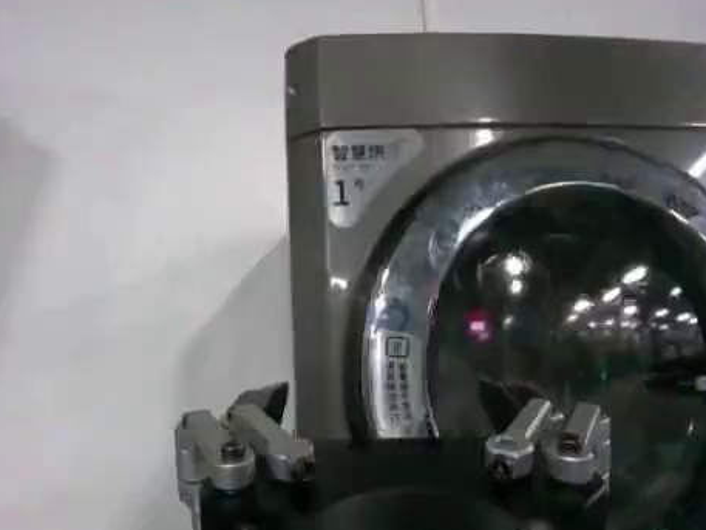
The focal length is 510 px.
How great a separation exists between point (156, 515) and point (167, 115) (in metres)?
1.029

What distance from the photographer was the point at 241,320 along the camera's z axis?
1302mm

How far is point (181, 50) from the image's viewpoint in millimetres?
1483

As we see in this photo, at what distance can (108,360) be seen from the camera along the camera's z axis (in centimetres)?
126.4

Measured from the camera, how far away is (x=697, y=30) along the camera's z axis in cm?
170.6

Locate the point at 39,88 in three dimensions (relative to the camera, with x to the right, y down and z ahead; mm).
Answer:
(-861, -484, 1424)

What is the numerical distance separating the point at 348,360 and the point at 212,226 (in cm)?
90.0

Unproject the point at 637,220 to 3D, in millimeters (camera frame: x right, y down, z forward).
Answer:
(361, -57, 637)

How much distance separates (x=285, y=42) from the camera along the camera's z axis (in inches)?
59.75

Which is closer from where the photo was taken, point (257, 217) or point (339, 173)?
point (339, 173)

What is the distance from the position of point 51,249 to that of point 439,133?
1.124 metres

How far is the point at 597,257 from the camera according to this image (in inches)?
25.70

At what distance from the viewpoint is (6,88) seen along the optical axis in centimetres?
141.8

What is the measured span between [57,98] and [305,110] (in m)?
1.112

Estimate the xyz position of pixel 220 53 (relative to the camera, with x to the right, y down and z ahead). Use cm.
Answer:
(-38.2, -61.0, 148.9)

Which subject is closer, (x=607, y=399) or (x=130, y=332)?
(x=607, y=399)

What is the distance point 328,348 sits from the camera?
57.8 centimetres

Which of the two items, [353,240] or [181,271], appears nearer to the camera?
[353,240]

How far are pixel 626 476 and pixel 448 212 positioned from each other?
374 mm

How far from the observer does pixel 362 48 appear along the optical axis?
2.142 feet

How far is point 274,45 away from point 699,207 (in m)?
1.240
